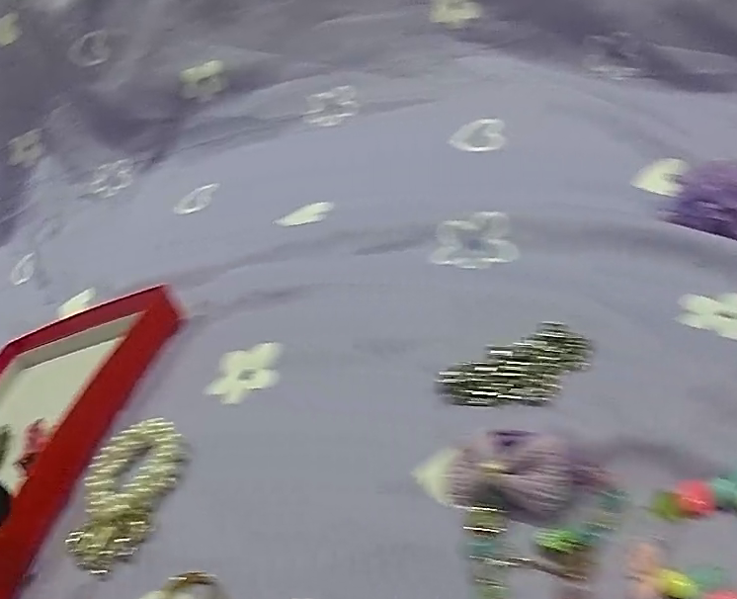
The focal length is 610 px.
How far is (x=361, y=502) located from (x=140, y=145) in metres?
0.50

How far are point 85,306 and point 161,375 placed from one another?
203mm

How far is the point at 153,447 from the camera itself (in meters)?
0.30

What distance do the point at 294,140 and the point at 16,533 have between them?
0.39 meters

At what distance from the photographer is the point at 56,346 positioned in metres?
0.46

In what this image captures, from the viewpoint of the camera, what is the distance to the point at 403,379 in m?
0.28

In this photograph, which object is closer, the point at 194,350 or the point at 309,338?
the point at 309,338

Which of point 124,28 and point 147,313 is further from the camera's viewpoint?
point 124,28

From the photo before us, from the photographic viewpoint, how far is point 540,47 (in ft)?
1.55

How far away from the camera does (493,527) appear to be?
0.20 m

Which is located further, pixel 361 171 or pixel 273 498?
pixel 361 171

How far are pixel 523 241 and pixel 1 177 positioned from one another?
2.045 feet

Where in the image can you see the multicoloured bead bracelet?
(722,556)

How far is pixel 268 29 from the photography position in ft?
1.82

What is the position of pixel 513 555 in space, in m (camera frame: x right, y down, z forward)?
(0.048, 0.083, 0.185)

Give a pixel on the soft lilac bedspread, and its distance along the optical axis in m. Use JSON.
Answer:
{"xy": [500, 81], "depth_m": 0.479}

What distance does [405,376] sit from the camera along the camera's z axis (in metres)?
0.28

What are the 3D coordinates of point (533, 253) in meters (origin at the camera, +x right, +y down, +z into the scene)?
(0.088, -0.027, 0.324)

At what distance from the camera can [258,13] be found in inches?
21.80
